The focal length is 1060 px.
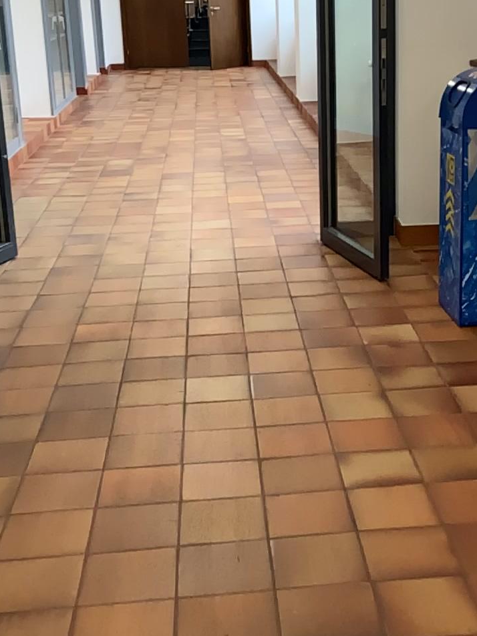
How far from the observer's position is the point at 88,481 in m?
3.35

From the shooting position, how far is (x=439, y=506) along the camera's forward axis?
308 cm

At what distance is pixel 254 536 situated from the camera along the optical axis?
118 inches

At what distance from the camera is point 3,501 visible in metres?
3.25

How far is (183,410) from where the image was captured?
3.82 m

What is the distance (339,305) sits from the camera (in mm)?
4888

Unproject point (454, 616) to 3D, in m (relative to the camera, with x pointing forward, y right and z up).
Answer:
(2.56, 0.52, -0.72)

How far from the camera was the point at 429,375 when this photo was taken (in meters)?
4.06

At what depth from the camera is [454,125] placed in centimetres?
453

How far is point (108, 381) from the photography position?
13.5 feet
